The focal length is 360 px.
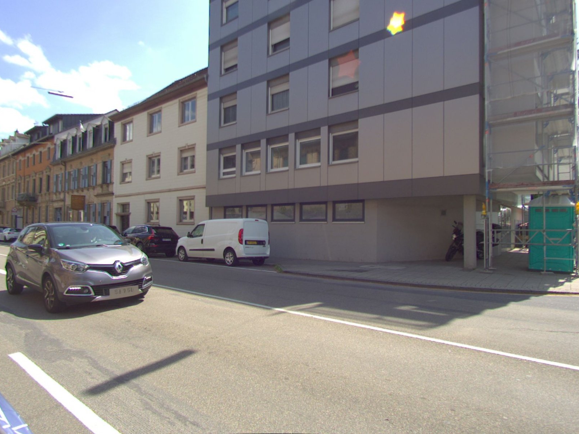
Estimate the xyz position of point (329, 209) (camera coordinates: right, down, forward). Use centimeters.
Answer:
(168, -32, 1538)

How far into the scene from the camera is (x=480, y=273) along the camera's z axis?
1072 centimetres

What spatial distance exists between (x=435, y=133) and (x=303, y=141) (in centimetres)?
574

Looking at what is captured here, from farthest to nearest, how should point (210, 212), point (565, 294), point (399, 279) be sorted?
point (210, 212)
point (399, 279)
point (565, 294)

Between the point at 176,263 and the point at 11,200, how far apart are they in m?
45.6

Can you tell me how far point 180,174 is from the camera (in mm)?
22205

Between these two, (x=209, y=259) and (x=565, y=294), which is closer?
(x=565, y=294)

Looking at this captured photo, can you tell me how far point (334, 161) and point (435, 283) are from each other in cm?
721

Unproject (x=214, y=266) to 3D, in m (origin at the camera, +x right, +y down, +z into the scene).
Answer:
(-3.00, 1.92, 14.28)

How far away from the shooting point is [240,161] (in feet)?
60.0

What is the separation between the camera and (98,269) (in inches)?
243

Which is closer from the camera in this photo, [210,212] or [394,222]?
[394,222]

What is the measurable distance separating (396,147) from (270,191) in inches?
244

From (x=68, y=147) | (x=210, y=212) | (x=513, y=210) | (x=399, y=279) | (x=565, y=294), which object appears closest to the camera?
(x=565, y=294)

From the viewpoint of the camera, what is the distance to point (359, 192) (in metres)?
13.9

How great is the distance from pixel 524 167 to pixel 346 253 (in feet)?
21.8

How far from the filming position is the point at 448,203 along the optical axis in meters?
14.6

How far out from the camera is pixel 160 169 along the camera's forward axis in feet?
89.3

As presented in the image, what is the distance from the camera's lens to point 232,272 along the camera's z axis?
479 inches

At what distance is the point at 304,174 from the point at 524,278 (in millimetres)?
8701

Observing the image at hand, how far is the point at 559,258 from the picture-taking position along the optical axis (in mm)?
10600

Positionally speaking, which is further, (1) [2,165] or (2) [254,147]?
(1) [2,165]

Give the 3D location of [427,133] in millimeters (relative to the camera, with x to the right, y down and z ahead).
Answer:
(4670, -2757, 12410)
